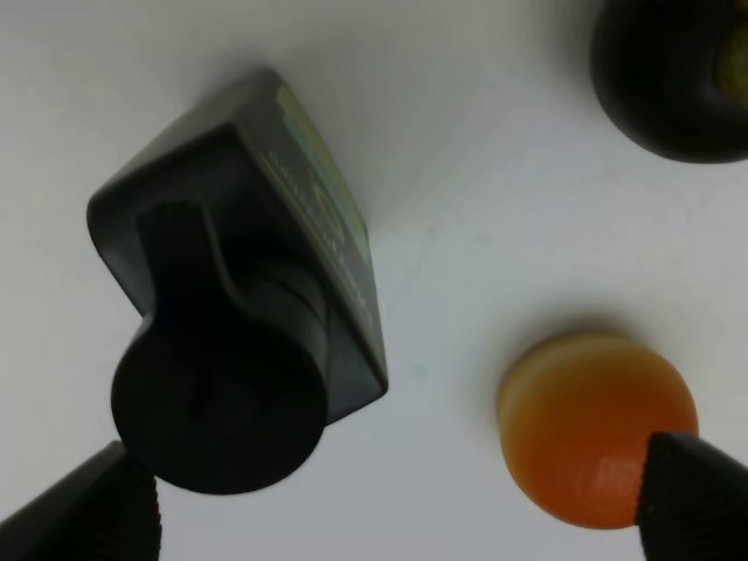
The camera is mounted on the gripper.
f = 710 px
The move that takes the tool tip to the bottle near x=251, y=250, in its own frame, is 0.029 meters left, 0.027 meters up and 0.032 meters forward.
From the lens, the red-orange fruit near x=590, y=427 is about 0.225 meters away.
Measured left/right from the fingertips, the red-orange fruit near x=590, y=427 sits 0.063 meters right.
